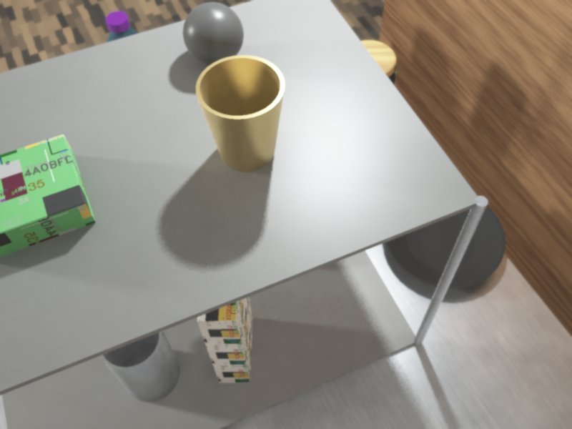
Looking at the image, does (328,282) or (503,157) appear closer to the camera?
(328,282)

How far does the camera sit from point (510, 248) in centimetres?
102.9

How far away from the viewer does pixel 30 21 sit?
2.447 metres

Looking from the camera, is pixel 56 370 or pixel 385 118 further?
pixel 385 118

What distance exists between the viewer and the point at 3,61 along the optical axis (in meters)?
2.317

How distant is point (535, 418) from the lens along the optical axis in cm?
68.5

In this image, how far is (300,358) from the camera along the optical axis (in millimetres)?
724

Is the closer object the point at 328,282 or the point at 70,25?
the point at 328,282

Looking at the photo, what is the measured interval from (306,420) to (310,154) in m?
0.342

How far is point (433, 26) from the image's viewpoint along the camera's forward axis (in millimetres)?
982

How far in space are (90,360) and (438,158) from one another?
1.602 feet

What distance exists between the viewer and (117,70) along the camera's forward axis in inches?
22.49

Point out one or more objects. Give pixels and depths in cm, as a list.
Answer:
- cup [242, 96]: 49.5 cm

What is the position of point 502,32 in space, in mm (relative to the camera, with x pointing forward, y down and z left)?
(836, -257, -306)

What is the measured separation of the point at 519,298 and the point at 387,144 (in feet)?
1.226

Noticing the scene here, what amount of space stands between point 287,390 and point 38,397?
0.295 m

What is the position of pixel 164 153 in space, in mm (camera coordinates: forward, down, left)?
(513, -53, 106)

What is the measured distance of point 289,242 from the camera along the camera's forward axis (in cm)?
46.2
